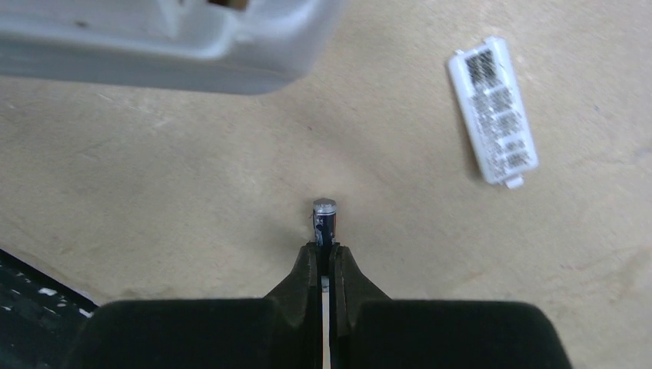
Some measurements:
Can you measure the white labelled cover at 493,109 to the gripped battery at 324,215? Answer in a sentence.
distance from the white labelled cover at 493,109 to the gripped battery at 324,215 is roughly 8.2 centimetres

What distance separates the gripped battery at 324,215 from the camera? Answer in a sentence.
The distance from the camera to the gripped battery at 324,215 is 13.9 centimetres.

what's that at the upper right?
a white plastic cover with printed markings

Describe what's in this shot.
A black two-fingered gripper holds a small dark cylinder with a silvery end over a tan surface, with a small white printed cover, part of a larger pale plastic object and something black around it.

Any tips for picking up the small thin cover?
Grip it lightly across its narrow width so you don't bend or snap the little end tabs.

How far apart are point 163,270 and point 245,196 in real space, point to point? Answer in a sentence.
Measured in 3D, the distance from point 163,270 to point 245,196 is 5.6 centimetres.

